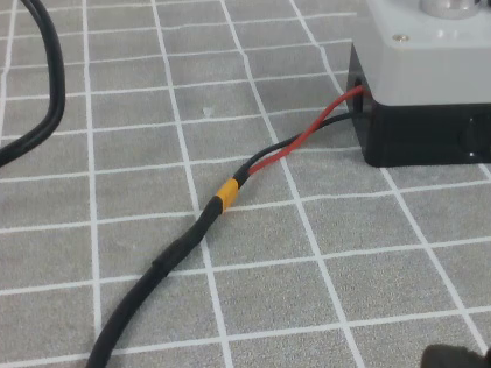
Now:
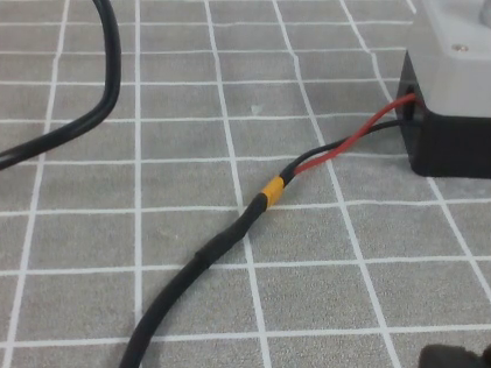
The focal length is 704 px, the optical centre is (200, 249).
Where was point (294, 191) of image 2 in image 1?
[250, 191]
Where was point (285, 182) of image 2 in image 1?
[239, 183]
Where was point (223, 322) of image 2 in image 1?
[184, 329]
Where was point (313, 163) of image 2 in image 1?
[267, 162]
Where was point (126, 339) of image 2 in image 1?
[86, 355]
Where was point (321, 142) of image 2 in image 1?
[274, 140]
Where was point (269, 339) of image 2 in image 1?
[231, 343]
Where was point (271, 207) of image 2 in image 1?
[227, 210]
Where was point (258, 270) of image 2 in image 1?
[217, 274]
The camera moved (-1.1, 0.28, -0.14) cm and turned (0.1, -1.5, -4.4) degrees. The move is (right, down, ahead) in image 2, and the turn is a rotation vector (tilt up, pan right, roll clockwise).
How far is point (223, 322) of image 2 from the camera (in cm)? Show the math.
Same point in image 1: (184, 329)
Lens distortion: small
Without the rotation = (184, 329) rotated by (-0.1, 1.5, 4.4) degrees = (196, 329)
Shift in x = 196 - 223 = -27 px
Pixels from centre = 196 - 200 = -4 px
Depth = (focal length · move right - pixels from centre · move ahead) / shift = (704 · (-1.1) - (-4) · (-0.14)) / (-27) = (-774.4 - 0.56) / (-27) = -774.96 / (-27) = 28.7 cm
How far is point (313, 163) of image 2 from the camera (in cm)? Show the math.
Same point in image 1: (267, 162)
Lens distortion: small
Without the rotation = (267, 162) rotated by (-0.1, 1.5, 4.4) degrees = (292, 169)
Shift in x = 292 - 313 = -21 px
Pixels from centre = 292 - 200 = 92 px
Depth = (focal length · move right - pixels from centre · move ahead) / shift = (704 · (-1.1) - 92 · (-0.14)) / (-21) = (-774.4 - (-12.88)) / (-21) = -761.52 / (-21) = 36.3 cm
